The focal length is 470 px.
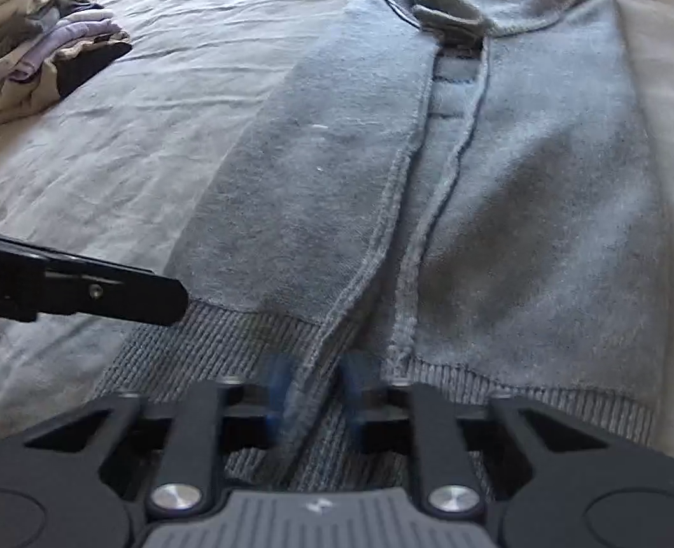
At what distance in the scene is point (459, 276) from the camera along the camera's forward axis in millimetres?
176

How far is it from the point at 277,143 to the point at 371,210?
0.257ft

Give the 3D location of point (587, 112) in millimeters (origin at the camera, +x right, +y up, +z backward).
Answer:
(139, 86, -223)

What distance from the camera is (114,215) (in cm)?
25.8

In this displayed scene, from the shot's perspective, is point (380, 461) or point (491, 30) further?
point (491, 30)

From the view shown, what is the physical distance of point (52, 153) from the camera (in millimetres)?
330

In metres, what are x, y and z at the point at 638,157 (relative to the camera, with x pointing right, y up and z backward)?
(0.149, 0.055, -0.193)

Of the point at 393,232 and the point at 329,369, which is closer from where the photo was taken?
the point at 329,369

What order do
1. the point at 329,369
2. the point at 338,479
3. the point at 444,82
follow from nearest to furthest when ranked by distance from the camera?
the point at 338,479
the point at 329,369
the point at 444,82

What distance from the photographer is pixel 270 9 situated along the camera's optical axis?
0.458 meters

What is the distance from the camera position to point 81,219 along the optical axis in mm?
261

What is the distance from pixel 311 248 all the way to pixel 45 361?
138 mm

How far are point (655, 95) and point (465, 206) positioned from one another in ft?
0.637

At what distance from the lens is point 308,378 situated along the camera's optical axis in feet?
0.520

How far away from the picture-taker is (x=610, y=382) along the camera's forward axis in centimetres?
13.2

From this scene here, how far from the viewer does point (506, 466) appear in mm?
72

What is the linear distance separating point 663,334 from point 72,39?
56.2cm
